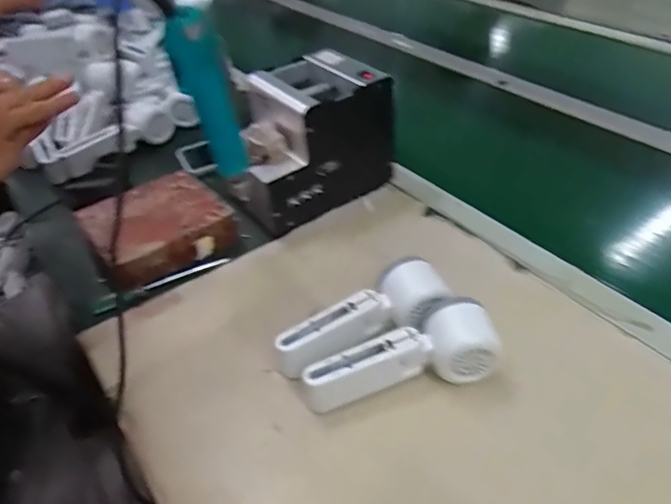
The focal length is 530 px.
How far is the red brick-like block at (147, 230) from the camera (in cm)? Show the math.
Edge pixels: (98, 253), (223, 200)
Physical span ≈ 16.1 cm
Span in the image = √((223 − 98)² + (253 − 200)²) = 136 px
Depth = focal length × physical span ÷ span in the image = 530 × 16.1 ÷ 136 = 62.7 cm
